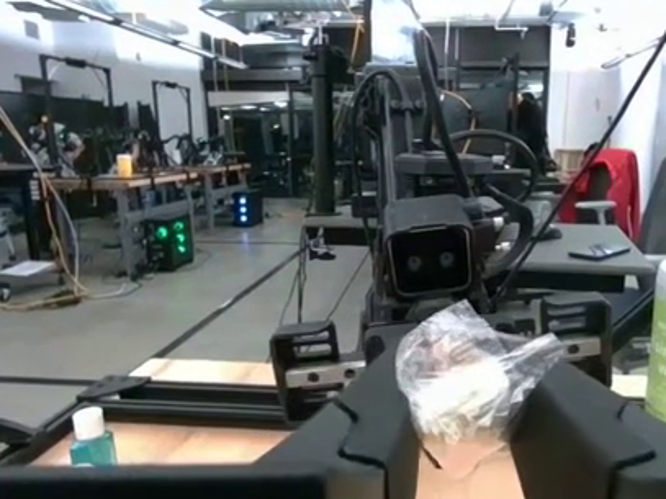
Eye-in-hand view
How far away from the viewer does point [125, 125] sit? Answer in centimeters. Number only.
557.0

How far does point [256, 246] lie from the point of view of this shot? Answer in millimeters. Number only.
5969

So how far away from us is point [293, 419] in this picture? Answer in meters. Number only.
0.293

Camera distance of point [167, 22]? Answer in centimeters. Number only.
606.3

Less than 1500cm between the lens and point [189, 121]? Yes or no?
yes

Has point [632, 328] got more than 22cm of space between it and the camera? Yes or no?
yes

